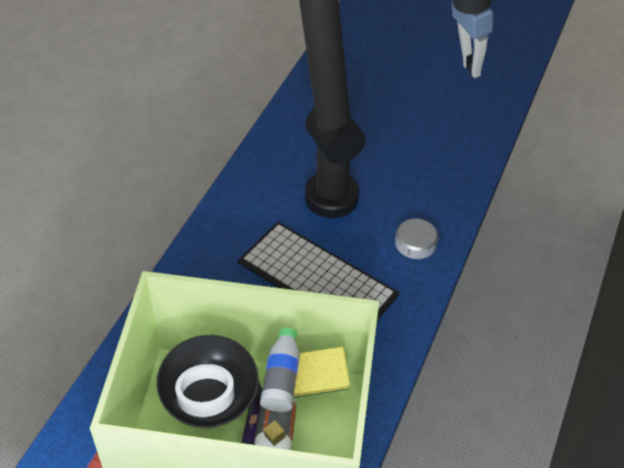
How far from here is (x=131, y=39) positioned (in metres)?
3.617

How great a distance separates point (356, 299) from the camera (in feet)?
5.084

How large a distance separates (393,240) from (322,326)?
1.241 ft

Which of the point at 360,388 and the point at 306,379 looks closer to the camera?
the point at 306,379

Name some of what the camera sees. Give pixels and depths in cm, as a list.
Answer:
- bowl (208,387): 152.7 cm
- cube (274,433): 143.9 cm

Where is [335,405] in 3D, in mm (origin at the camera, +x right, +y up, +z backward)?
(43, -304, -1667)

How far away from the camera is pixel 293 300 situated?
5.139ft

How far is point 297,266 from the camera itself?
1.853 metres

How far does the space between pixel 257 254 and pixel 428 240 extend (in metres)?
0.343

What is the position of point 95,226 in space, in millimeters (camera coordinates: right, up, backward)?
(-693, 23, -2991)

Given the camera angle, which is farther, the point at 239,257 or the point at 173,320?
the point at 239,257

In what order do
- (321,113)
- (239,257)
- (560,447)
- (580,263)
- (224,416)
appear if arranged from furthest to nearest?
(580,263), (560,447), (239,257), (321,113), (224,416)

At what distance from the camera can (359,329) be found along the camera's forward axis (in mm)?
1601

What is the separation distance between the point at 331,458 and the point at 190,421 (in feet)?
0.814

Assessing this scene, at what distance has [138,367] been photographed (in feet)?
5.236

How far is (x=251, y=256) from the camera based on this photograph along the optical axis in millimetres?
1867

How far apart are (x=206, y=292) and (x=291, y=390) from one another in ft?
0.779

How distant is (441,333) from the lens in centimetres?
274.7
